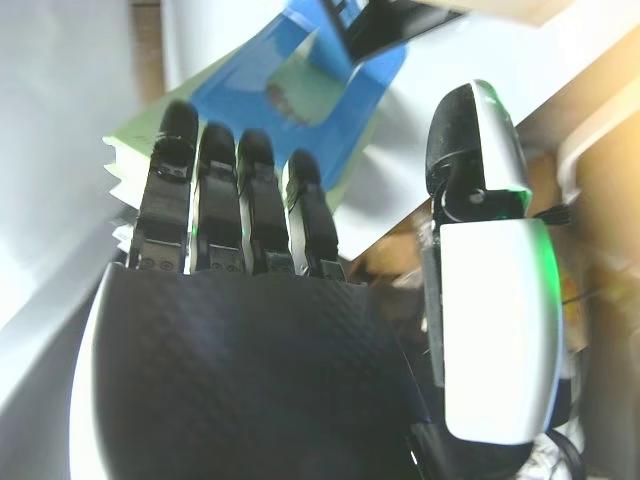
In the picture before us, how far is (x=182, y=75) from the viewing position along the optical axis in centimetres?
47.0

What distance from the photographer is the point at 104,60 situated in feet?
1.171

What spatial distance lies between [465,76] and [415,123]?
7.3 centimetres

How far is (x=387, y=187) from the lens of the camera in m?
0.480

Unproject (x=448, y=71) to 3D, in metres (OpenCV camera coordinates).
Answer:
(0.118, -0.191, 0.327)

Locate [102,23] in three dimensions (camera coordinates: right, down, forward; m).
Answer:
(-0.233, -0.246, 0.328)

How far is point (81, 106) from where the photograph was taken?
37.0 centimetres

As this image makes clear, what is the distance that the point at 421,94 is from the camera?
35.4 cm

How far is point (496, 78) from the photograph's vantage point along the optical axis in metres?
0.316

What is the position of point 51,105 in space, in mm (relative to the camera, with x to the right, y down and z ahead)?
(-293, -166, 338)

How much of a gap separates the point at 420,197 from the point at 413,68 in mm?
181

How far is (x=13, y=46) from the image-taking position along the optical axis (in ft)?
0.888

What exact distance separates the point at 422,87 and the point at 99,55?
34.9cm

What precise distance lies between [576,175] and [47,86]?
3.353 ft

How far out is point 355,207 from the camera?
1.775 feet

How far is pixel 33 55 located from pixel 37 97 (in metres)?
0.043

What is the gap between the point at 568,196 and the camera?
83.2 centimetres

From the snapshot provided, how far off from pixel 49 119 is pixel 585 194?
1022 mm
